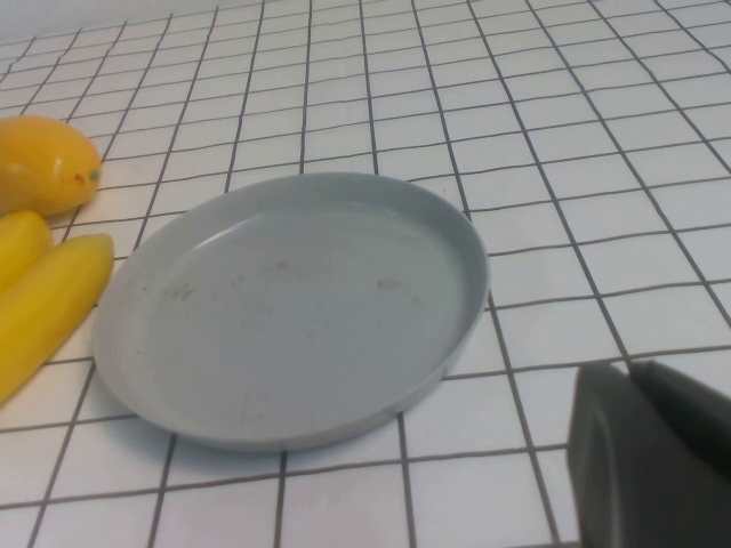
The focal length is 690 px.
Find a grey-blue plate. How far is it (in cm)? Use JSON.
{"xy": [298, 309], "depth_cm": 35.3}
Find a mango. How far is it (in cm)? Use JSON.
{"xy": [40, 166], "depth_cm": 41.6}
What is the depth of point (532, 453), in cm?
27.2
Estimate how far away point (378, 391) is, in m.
0.305
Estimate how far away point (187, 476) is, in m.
0.286
